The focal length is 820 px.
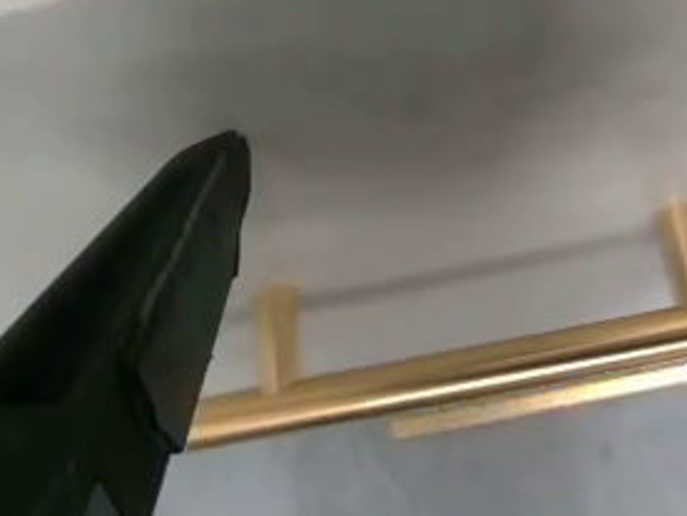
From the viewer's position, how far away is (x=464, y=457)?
66.3cm

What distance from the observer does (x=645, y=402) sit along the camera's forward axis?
2.065ft

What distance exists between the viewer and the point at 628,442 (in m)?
0.63

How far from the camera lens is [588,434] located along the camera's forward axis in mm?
637

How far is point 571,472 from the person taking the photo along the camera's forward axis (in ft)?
2.08

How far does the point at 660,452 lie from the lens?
616mm

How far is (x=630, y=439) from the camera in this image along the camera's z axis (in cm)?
62.5
